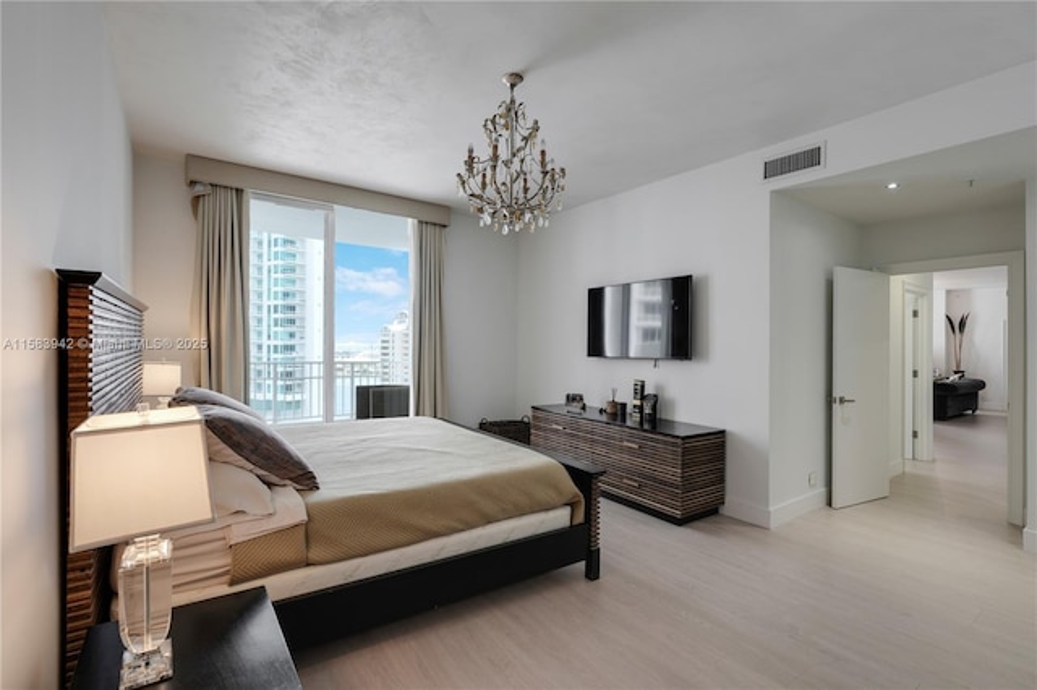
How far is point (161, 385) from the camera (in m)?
3.398
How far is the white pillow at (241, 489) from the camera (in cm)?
188.0
